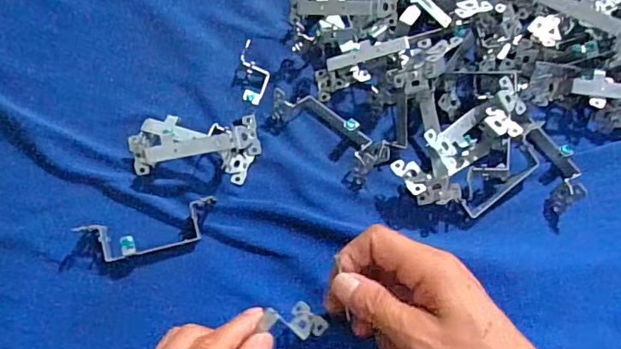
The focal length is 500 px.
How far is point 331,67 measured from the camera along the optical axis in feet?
1.400

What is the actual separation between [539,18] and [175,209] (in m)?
0.352

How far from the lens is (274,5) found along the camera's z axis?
19.33 inches

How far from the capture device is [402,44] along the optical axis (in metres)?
0.412

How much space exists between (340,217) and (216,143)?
11.4cm

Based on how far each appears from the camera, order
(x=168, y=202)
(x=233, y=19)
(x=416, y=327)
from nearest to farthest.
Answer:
(x=416, y=327) → (x=168, y=202) → (x=233, y=19)

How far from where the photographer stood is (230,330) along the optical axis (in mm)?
302

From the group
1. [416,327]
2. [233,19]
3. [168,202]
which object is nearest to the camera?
[416,327]

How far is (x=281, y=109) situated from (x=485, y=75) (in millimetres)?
181

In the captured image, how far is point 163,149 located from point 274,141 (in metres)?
0.092

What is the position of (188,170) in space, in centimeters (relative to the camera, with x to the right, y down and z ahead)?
(-10.2, -0.3, 42.1)

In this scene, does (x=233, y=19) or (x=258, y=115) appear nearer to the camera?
(x=258, y=115)

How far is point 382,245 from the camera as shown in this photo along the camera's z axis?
302 millimetres

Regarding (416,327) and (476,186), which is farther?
(476,186)

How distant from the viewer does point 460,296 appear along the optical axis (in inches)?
10.83

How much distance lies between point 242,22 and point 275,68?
0.217 feet

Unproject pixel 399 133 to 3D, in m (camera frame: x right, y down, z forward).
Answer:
(0.075, -0.035, 0.426)

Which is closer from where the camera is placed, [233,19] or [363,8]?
[363,8]

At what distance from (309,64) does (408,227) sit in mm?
177

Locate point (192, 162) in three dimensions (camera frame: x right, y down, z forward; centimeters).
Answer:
(-9.9, -1.0, 42.4)

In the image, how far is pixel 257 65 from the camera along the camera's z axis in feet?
1.518

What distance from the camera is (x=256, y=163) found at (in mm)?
421

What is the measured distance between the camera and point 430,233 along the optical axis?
0.392m
